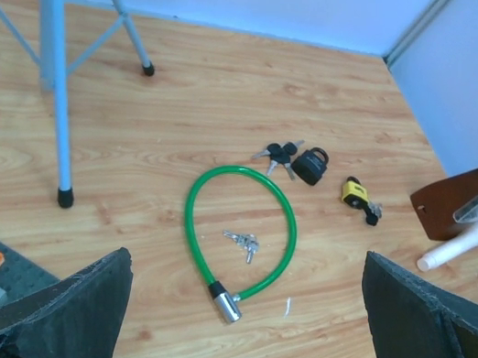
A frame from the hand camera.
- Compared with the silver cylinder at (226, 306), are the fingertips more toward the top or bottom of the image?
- The fingertips are closer to the top edge than the silver cylinder at (226, 306).
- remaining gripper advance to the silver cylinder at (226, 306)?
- About 15.0 cm along the axis.
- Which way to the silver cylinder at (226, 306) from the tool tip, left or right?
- I'd say left.
